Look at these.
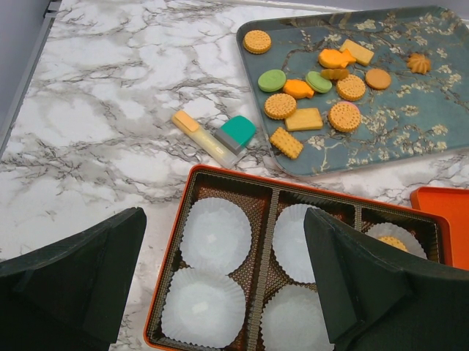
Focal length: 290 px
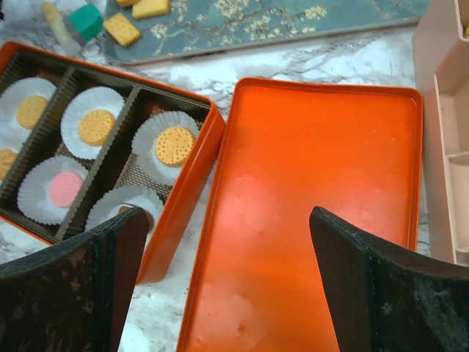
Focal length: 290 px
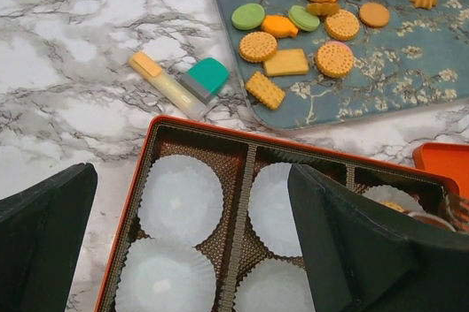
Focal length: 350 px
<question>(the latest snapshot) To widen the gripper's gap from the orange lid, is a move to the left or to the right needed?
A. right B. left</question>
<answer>B</answer>
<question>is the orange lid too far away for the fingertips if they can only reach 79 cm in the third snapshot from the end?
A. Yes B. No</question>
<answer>B</answer>
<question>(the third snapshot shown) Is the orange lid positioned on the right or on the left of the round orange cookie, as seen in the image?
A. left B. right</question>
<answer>B</answer>
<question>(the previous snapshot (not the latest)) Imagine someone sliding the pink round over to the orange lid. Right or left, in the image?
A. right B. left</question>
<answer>A</answer>
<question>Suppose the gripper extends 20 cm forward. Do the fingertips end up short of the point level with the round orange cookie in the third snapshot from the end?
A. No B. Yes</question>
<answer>B</answer>
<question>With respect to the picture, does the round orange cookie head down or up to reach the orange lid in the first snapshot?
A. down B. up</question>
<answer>A</answer>
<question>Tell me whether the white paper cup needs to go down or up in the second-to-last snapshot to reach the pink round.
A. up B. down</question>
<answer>B</answer>
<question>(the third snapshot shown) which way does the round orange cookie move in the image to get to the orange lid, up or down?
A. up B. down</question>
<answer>B</answer>
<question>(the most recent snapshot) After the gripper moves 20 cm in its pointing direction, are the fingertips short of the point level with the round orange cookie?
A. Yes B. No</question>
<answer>A</answer>
